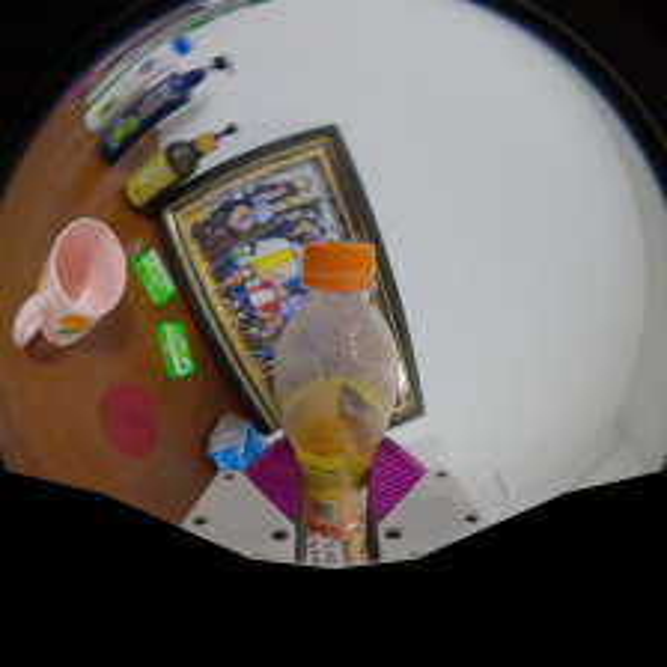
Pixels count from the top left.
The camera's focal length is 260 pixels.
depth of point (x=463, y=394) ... 60.8 cm.
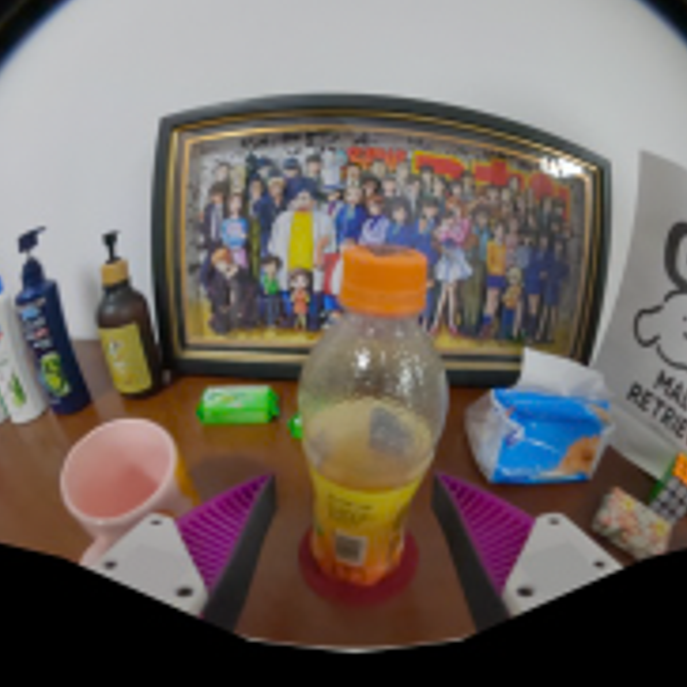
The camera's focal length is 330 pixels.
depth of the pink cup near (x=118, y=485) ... 19.6 cm.
